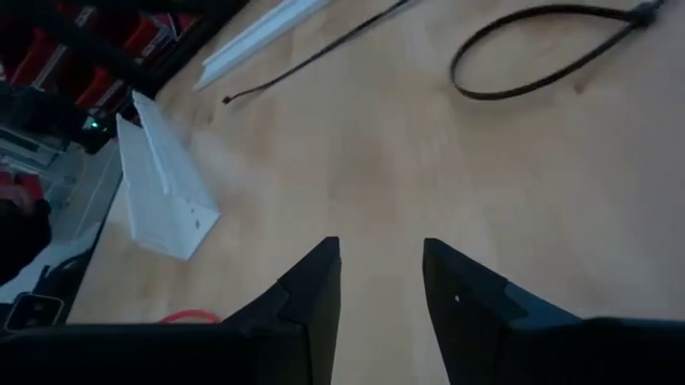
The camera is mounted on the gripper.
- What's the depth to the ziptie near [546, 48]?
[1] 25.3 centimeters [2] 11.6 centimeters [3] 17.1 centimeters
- 3
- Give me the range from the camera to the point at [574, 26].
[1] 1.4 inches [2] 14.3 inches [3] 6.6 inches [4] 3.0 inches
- 3
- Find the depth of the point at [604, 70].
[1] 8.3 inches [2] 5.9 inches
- 2
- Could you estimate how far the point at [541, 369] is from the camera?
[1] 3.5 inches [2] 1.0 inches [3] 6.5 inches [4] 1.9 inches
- 4
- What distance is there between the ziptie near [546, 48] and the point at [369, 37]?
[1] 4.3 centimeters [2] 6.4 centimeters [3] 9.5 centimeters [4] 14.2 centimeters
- 4
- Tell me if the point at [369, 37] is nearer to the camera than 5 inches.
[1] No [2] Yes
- 1
